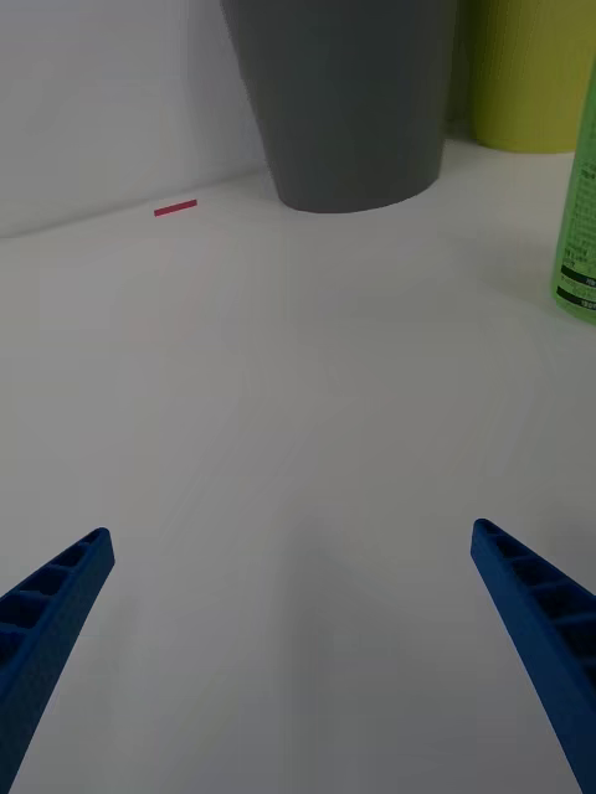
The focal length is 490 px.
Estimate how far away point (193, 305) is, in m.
0.35
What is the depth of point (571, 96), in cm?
39.5
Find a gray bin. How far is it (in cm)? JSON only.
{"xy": [342, 101], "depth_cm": 35.7}
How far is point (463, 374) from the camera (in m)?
0.24
